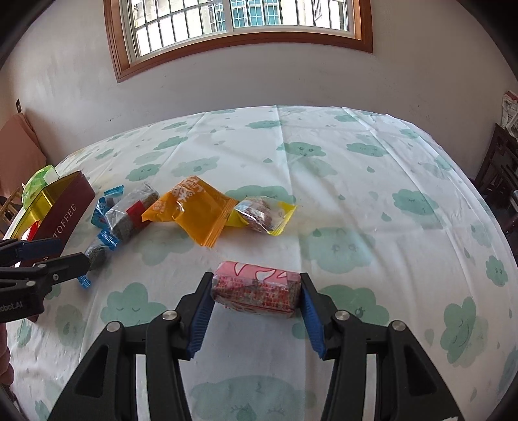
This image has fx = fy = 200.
| camera depth of the cloud-print cloth at (356, 168) (cm) | 21.8 |
| the cloud-print cloth at (356, 168) distance from the pink-and-red wrapped snack at (259, 291) (cm) | 20.1 |
| the pink-and-red wrapped snack at (259, 291) span (cm) | 4.8 |
